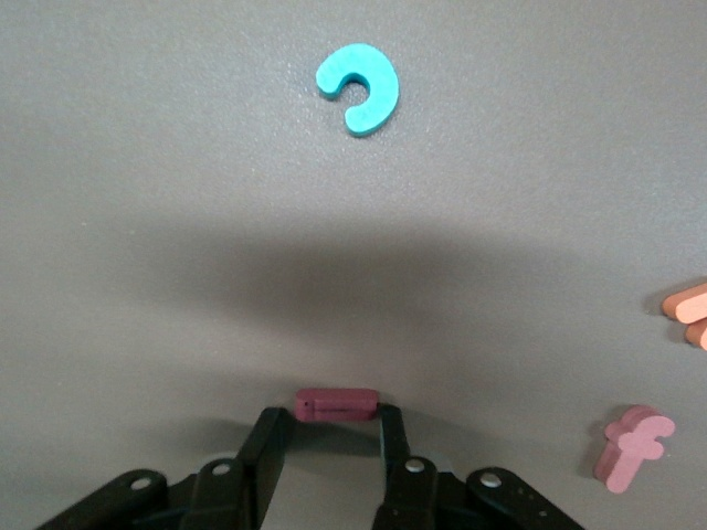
The estimated depth of the reddish f-like foam letter seen at (633, 445) from the camera is 150 mm.
The camera sees the point at (49, 340) at a depth of 148 mm.
The point at (39, 241) is at a depth of 142 mm.
The point at (289, 412) sits 155 mm from the camera.
The point at (674, 402) appears at a camera distance of 156 mm.
The distance from the point at (39, 241) to the reddish f-like foam letter seen at (633, 445) is 217 mm.
